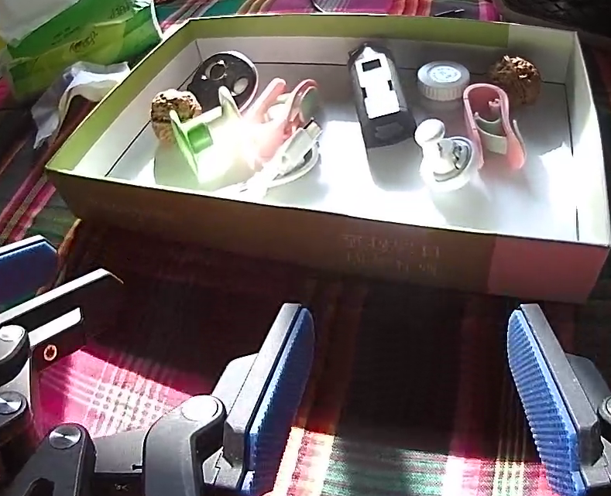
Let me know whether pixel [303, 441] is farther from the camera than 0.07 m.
Yes.

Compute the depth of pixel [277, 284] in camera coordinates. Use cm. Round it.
19 cm.

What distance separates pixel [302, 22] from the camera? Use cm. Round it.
26 cm.

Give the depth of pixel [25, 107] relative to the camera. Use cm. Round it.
33 cm.

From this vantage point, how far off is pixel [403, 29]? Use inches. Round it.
9 in.

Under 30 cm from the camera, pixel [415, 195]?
Yes.

